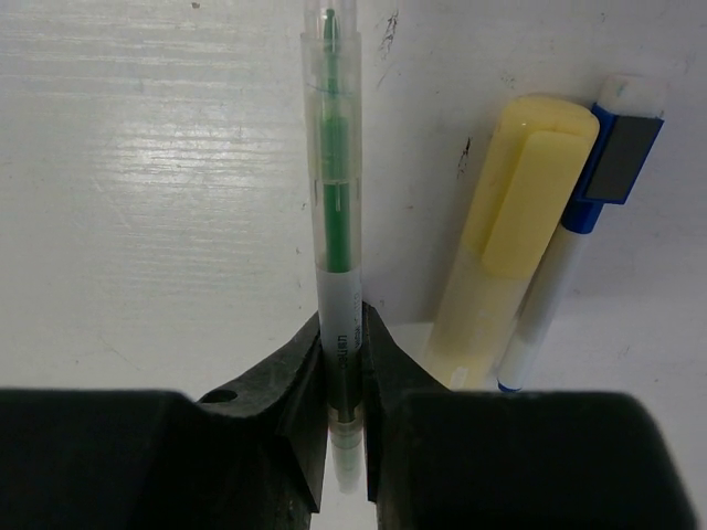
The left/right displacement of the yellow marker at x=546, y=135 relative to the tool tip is 47 millimeters to the right.
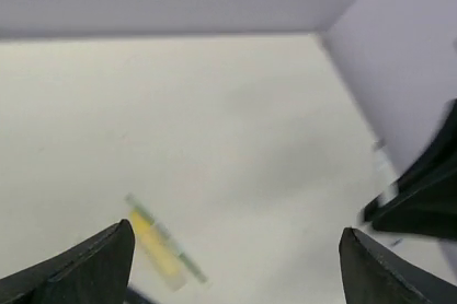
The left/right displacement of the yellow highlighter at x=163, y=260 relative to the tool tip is 101 millimeters to the left.
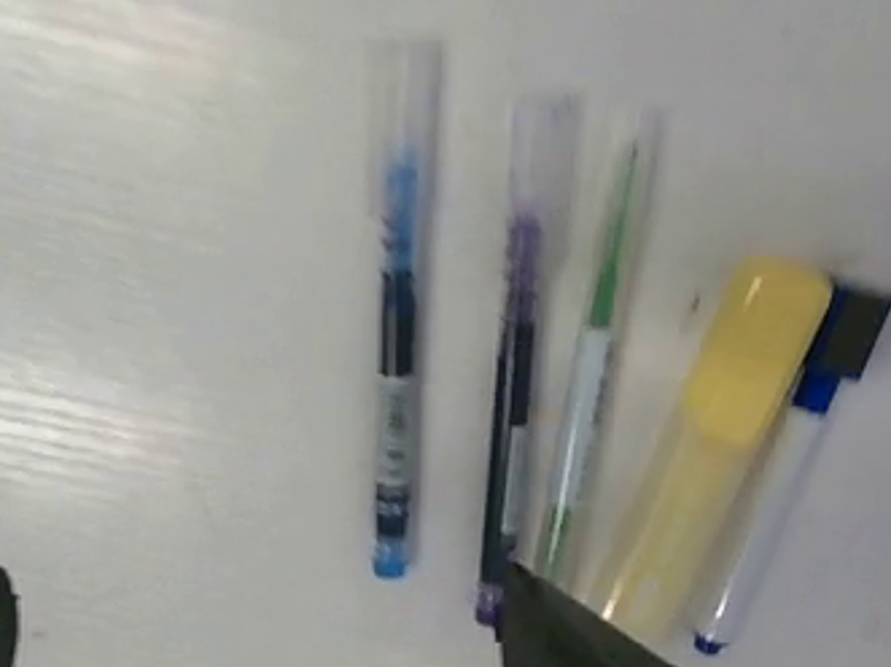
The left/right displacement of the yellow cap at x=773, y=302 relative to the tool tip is 121 millimeters to the right.
